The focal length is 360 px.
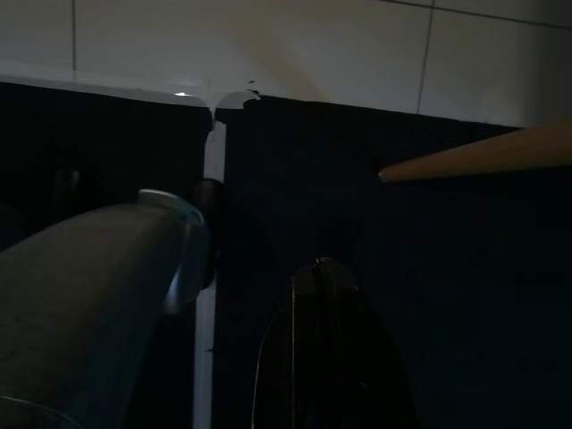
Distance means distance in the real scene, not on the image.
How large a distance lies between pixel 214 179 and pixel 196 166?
0.038 m

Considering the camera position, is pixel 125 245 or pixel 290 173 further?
pixel 290 173

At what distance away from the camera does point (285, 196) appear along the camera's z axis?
2.065ft

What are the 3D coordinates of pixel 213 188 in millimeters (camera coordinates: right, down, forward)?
(-122, -35, 605)

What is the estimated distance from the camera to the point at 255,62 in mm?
598

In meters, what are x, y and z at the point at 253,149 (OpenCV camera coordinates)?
(-0.055, -0.101, 0.616)

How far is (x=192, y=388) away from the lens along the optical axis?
68.0 centimetres

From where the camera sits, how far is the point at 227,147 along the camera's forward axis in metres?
0.612

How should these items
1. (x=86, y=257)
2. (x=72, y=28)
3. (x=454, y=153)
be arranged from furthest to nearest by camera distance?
1. (x=72, y=28)
2. (x=454, y=153)
3. (x=86, y=257)

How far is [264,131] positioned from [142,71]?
0.220 m

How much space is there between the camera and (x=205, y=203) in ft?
1.953

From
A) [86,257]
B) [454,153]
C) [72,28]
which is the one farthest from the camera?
[72,28]

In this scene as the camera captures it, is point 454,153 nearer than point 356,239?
Yes

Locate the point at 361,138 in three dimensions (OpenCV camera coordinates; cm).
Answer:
(13.1, -12.1, 62.5)

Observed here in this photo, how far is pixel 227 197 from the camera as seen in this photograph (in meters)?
0.622

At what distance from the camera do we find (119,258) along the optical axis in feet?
0.506

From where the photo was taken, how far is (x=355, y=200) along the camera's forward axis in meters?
0.637

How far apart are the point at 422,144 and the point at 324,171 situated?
0.593 feet

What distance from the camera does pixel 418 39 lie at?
62.3 cm

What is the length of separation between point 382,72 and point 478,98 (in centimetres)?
18.6

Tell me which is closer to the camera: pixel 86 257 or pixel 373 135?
pixel 86 257

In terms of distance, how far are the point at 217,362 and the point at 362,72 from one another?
1.908 feet

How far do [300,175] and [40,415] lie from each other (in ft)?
1.794
